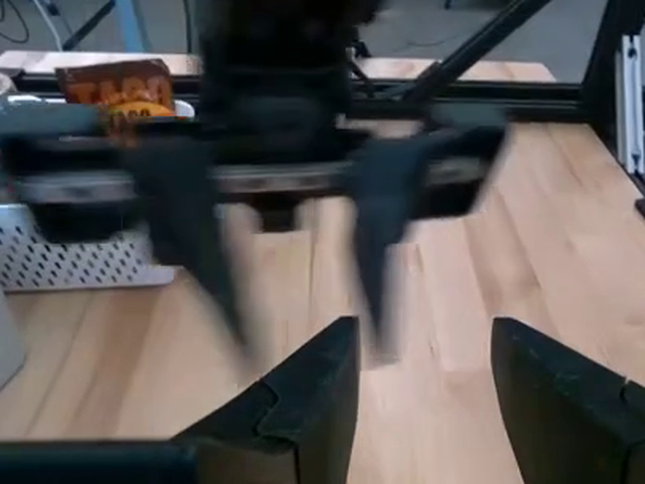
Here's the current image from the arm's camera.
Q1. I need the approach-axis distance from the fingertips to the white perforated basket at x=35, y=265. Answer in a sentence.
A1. The along-axis distance from the fingertips to the white perforated basket at x=35, y=265 works out to 23.6 centimeters.

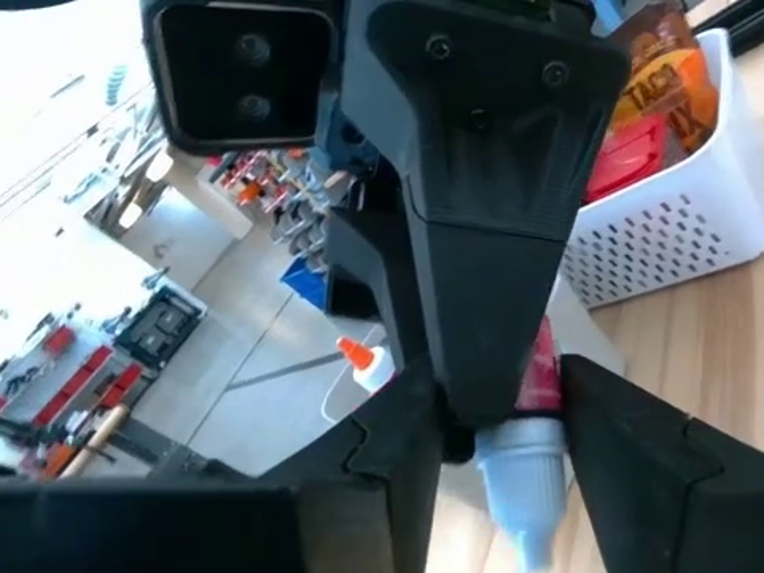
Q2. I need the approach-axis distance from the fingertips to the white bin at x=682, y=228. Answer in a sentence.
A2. The along-axis distance from the fingertips to the white bin at x=682, y=228 works out to 18.8 centimeters.

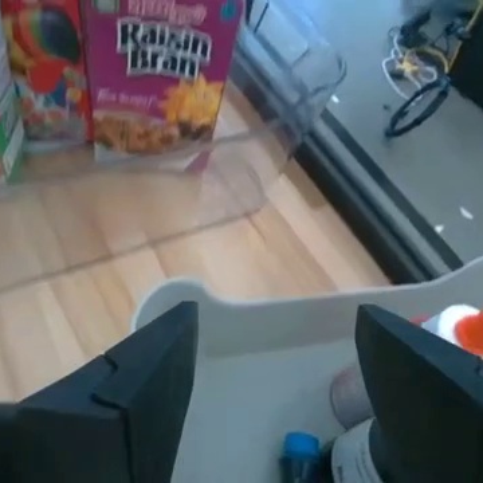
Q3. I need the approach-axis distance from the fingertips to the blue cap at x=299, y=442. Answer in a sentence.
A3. The along-axis distance from the fingertips to the blue cap at x=299, y=442 works out to 5.9 centimeters.

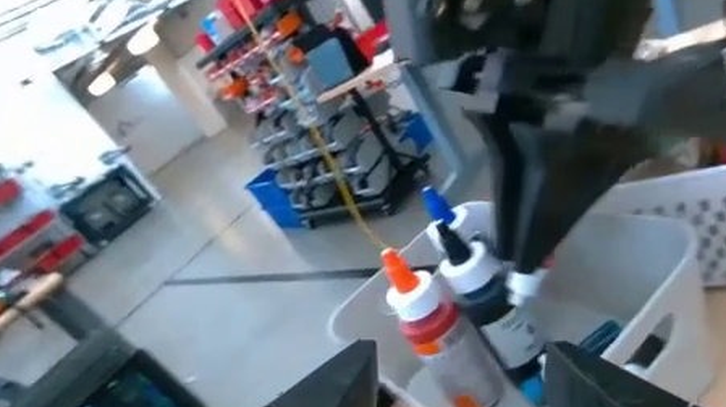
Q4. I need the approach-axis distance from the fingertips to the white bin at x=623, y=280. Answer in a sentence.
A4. The along-axis distance from the fingertips to the white bin at x=623, y=280 works out to 19.1 centimeters.

